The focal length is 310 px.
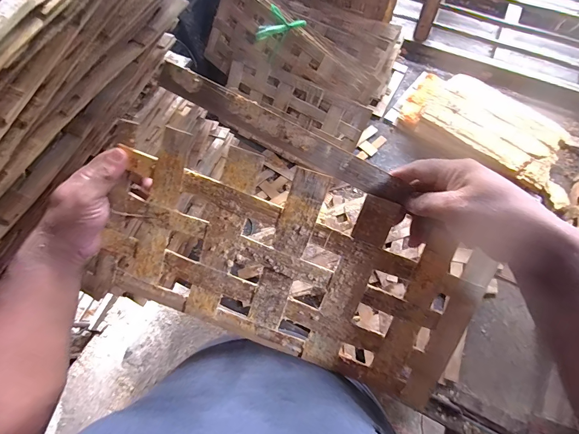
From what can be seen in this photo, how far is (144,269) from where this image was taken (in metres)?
0.40

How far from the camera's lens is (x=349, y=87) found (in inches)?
32.84

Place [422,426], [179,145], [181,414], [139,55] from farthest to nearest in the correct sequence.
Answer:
[422,426] > [139,55] > [179,145] > [181,414]

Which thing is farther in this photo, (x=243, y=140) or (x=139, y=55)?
(x=243, y=140)

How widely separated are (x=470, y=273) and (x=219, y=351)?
31.9 cm

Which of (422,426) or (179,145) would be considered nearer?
(179,145)

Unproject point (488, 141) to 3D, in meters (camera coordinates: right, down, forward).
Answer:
(0.572, -0.216, 0.882)

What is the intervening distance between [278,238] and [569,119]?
3.892 feet

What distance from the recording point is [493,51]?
3.582 ft

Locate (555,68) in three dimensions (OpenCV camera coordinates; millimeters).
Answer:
(927, -518, 1072)

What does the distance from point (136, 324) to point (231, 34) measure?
4.687ft

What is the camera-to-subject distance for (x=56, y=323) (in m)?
0.34

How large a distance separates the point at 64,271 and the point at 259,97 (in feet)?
2.42

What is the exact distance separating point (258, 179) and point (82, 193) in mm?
188

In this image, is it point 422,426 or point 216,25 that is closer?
point 216,25

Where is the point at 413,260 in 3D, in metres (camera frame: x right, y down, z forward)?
(0.144, 0.051, 0.357)

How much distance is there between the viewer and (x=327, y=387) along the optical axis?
1.104 feet

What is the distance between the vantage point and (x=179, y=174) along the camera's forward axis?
13.96 inches

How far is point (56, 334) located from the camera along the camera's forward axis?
13.55 inches

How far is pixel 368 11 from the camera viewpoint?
1.01 metres

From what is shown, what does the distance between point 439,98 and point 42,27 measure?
94.3cm

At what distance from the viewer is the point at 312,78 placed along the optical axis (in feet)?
2.82

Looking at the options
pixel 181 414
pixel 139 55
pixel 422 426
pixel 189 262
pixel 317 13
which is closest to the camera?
pixel 181 414
